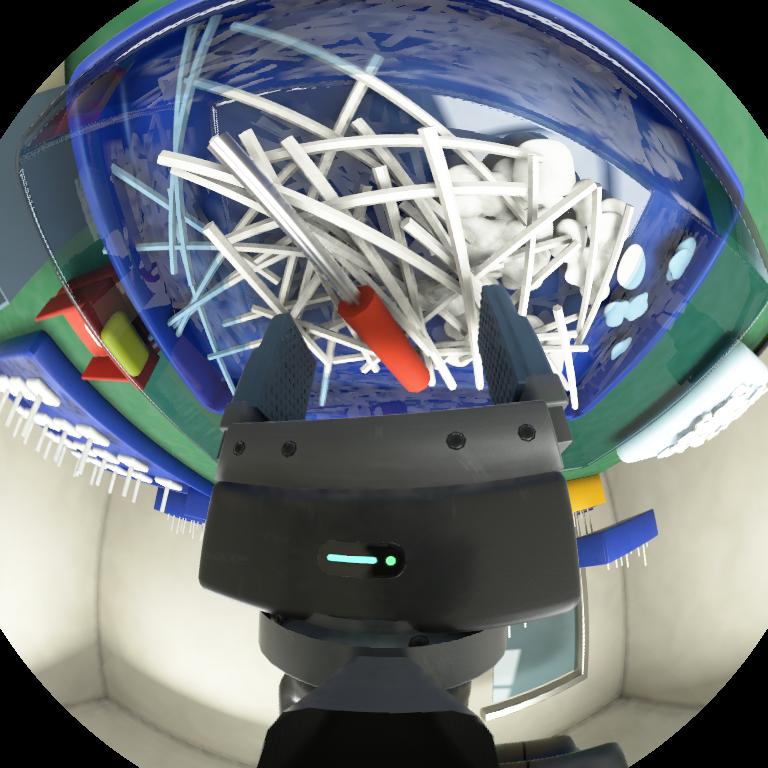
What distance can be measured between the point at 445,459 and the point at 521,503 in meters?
0.020

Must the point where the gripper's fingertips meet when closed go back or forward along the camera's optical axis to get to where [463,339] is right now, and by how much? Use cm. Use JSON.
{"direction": "forward", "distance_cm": 5.8}

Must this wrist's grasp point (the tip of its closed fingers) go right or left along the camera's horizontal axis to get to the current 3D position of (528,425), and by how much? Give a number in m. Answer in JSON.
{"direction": "right", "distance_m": 0.033}

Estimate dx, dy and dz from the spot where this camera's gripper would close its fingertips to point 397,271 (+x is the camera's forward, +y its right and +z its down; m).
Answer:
(0.013, 0.005, -0.034)

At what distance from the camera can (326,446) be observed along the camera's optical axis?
0.068 m

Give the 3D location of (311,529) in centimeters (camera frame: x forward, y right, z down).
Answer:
(5.5, -1.6, 3.3)

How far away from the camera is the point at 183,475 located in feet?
1.922

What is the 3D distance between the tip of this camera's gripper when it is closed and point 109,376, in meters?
0.289

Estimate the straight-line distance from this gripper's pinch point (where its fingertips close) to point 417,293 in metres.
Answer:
0.029

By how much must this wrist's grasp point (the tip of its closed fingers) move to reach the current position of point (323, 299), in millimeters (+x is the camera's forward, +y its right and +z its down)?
(43, -42, -28)

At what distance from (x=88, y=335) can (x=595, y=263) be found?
462 mm

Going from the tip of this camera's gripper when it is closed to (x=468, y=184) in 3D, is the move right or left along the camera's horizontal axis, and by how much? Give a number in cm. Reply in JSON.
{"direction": "right", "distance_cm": 3.0}

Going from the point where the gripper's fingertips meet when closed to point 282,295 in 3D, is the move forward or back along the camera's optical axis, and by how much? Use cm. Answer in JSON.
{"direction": "forward", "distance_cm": 3.7}

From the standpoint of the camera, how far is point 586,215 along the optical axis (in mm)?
112

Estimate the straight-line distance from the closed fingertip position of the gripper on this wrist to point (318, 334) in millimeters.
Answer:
58

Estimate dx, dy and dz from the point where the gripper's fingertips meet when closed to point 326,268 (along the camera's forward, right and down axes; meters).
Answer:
(-0.029, -0.025, -0.018)

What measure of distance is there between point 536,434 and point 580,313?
17.5 cm

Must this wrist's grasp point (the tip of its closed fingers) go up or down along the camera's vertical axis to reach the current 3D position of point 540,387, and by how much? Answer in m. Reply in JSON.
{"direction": "down", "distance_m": 0.028}

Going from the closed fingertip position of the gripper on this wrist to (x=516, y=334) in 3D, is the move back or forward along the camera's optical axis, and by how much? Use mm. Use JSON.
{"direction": "back", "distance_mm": 43}

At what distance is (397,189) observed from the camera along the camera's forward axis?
87 mm
